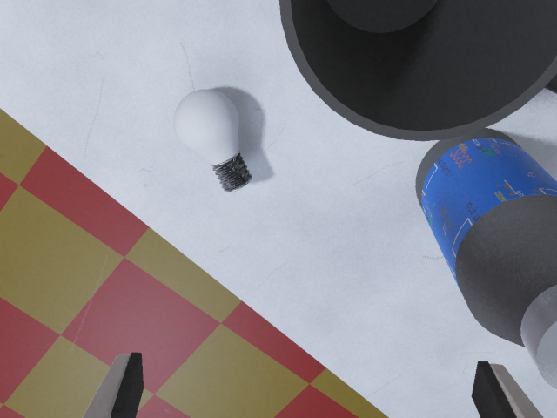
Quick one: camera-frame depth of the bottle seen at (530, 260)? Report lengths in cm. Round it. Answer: 19 cm
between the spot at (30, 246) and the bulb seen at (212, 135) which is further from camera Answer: the spot at (30, 246)
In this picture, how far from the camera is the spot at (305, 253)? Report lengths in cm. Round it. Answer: 31 cm
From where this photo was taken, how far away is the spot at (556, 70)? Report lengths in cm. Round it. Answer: 18 cm
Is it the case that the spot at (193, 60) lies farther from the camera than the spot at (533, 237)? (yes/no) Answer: yes
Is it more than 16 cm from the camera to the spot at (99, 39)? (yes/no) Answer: yes
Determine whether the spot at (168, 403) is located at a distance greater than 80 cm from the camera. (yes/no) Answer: no
